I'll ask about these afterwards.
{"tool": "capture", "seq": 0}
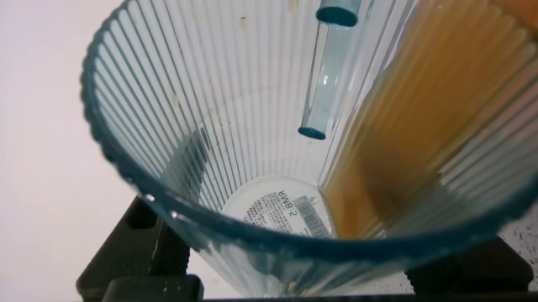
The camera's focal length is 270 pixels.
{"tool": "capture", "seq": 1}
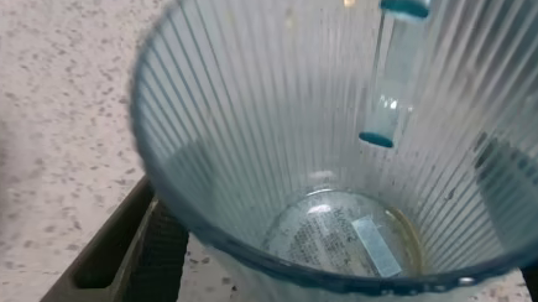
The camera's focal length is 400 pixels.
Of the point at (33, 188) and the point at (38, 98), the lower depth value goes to the point at (33, 188).
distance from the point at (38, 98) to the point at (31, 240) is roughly 8 cm
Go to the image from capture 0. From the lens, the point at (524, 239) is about 18 cm away.
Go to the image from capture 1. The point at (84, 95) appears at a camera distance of 23 cm.
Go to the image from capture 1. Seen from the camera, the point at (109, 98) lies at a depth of 22 cm.
